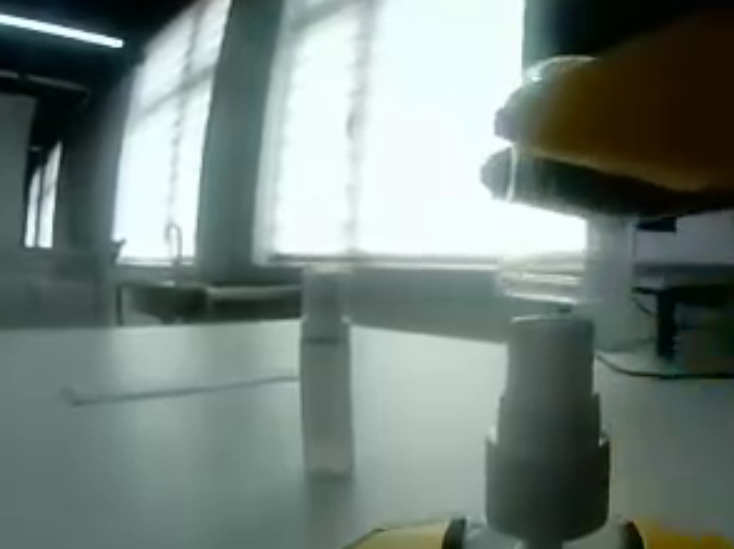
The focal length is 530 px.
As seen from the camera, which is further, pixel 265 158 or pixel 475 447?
pixel 265 158

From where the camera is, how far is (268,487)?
0.29 m

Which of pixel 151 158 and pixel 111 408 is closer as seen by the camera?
pixel 111 408

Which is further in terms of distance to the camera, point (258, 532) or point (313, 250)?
point (313, 250)

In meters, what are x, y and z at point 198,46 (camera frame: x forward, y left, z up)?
(2.987, 1.116, 1.378)

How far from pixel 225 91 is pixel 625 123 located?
286.6 cm

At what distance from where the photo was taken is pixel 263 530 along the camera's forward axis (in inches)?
9.16

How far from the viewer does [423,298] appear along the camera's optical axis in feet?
5.28

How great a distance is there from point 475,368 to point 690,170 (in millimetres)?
662

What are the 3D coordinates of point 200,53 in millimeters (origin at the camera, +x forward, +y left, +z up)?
(2942, 1073, 1305)

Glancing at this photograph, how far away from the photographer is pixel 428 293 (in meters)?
1.60

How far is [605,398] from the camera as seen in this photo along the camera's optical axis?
0.49 meters

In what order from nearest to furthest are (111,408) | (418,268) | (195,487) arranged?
(195,487), (111,408), (418,268)

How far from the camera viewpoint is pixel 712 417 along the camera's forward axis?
0.38m

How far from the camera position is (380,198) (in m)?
1.79

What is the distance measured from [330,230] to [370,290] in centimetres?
32.4

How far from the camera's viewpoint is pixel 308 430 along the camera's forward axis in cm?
30.2

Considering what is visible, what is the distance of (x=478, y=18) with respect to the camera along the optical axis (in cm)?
152.9

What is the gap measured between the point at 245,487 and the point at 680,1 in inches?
41.72

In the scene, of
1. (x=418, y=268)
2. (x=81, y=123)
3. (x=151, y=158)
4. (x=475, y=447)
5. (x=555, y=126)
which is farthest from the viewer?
(x=81, y=123)

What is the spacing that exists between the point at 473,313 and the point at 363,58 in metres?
1.06

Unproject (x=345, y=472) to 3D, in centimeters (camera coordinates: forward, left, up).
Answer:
(30.3, 1.7, -11.6)

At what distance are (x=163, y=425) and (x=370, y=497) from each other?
0.22 meters
